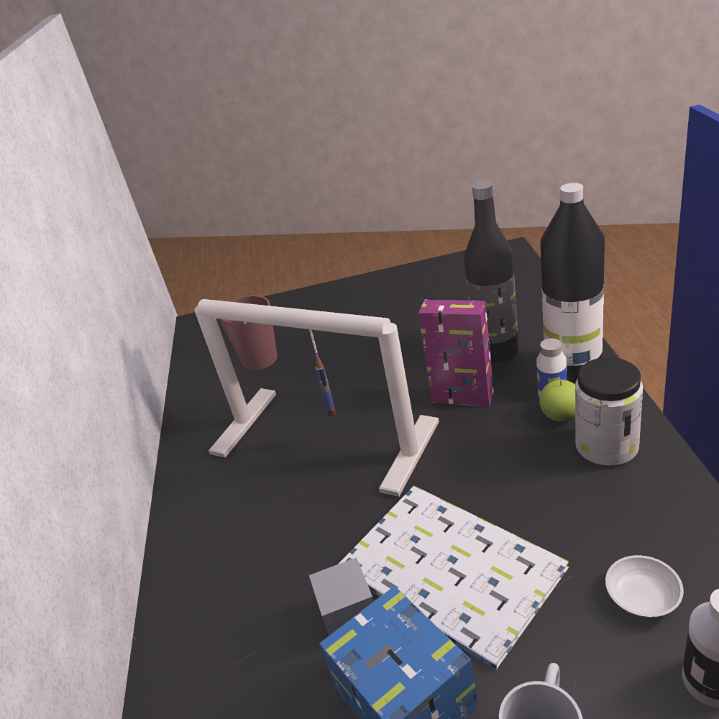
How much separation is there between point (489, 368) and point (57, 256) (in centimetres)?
63.4

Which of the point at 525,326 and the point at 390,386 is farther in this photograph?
the point at 525,326

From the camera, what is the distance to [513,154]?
3.233 m

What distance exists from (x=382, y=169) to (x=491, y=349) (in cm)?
245.2

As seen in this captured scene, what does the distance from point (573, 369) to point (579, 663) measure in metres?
0.467

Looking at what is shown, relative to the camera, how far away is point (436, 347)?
107.3 cm

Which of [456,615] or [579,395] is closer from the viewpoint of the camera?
[456,615]

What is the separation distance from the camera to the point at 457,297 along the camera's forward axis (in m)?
1.386

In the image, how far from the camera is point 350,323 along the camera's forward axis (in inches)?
36.68

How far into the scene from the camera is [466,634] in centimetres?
79.5

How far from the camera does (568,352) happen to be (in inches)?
42.55

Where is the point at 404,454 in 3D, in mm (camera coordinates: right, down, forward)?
(65, 138, 1038)

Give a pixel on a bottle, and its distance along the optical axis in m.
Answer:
(492, 275), 1.100 m

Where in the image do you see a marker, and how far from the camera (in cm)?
(325, 387), 103.5 cm

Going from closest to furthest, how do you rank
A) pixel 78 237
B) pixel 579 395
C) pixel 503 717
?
pixel 503 717 < pixel 579 395 < pixel 78 237

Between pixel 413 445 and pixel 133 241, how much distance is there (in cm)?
66.5

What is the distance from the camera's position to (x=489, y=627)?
2.614 feet

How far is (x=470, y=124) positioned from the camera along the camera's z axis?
10.520 feet

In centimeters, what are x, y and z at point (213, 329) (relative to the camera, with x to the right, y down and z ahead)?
(-21.7, -4.4, 106.5)
